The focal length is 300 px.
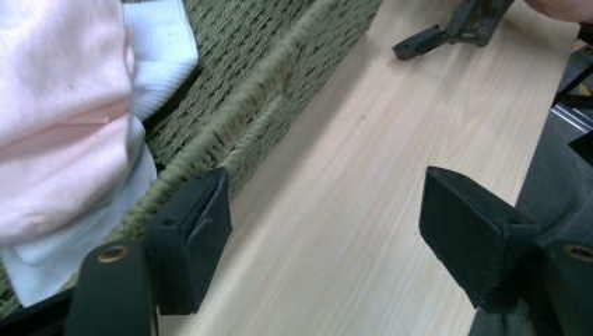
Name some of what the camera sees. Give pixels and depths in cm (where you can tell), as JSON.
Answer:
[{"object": "bare table", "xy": [364, 174], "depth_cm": 23.8}, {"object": "pink cloth", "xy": [63, 119], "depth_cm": 14.9}, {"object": "basket", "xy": [231, 132]}]

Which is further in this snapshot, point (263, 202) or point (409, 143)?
point (409, 143)

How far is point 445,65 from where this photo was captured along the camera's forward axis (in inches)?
11.23

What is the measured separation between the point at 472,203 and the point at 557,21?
0.394 meters

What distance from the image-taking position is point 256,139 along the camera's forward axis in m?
0.158

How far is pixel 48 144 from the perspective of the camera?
149 mm

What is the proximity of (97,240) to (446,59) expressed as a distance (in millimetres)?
313

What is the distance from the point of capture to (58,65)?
0.155 meters

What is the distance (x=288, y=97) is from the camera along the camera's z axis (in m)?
0.166

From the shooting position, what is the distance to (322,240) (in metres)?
0.217

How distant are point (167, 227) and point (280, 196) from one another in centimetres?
15.6

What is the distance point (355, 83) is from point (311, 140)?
0.069 m

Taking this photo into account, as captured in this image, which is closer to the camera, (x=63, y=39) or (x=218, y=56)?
(x=63, y=39)

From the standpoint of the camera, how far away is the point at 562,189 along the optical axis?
339 mm

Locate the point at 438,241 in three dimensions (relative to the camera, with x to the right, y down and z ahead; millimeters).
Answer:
(43, 22, 92)

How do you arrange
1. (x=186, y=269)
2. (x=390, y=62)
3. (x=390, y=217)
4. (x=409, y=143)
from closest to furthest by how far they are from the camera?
(x=186, y=269)
(x=390, y=217)
(x=409, y=143)
(x=390, y=62)

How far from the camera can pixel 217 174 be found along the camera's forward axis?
0.091 meters

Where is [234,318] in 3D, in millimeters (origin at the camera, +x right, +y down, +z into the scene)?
(-39, 95, 191)
